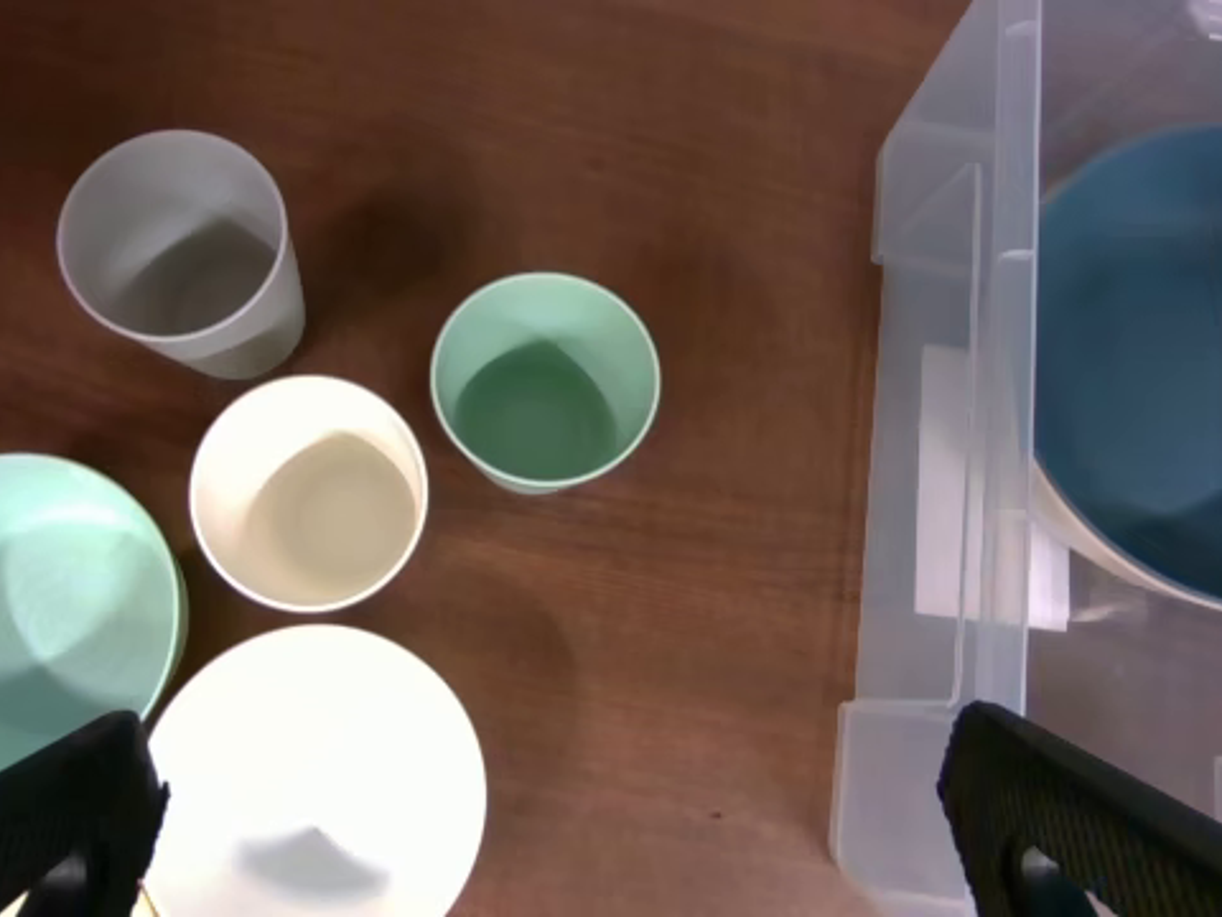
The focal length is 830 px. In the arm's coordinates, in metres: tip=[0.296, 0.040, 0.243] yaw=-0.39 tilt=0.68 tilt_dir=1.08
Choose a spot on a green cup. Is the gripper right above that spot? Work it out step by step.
Green cup: at (543, 355)
Spot straight below the gripper: (507, 677)
Gap right in the picture ≈ 0.012 m
Gap up in the picture ≈ 0.135 m
Picture right, in the arm's axes = (cos(yaw), sin(yaw)) = (cos(-0.39), sin(-0.39)) = (0.925, -0.380)
Picture up, in the arm's axes = (-sin(yaw), cos(yaw)) = (0.380, 0.925)
Move = gap right × picture right + gap up × picture up = 0.012 × (0.925, -0.380) + 0.135 × (0.380, 0.925) = (0.062, 0.120) m
Goal = tip + move = (0.296, 0.040) + (0.062, 0.120) = (0.358, 0.160) m
Distance to move = √(0.062² + 0.120²) = 0.135 m
Lined up (within 0.02 m)? 0.135 ≥ 0.02, so no
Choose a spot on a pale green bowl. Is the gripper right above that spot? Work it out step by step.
Pale green bowl: at (6, 594)
Spot straight below the gripper: (507, 677)
Gap right in the picture ≈ -0.202 m
Gap up in the picture ≈ 0.031 m
Picture right, in the arm's axes = (cos(yaw), sin(yaw)) = (cos(-0.39), sin(-0.39)) = (0.925, -0.380)
Picture up, in the arm's axes = (-sin(yaw), cos(yaw)) = (0.380, 0.925)
Move = gap right × picture right + gap up × picture up = -0.202 × (0.925, -0.380) + 0.031 × (0.380, 0.925) = (-0.175, 0.105) m
Goal = tip + move = (0.296, 0.040) + (-0.175, 0.105) = (0.121, 0.145) m
Distance to move = √((-0.175)² + 0.105²) = 0.204 m
Lined up (within 0.02 m)? 0.204 ≥ 0.02, so no
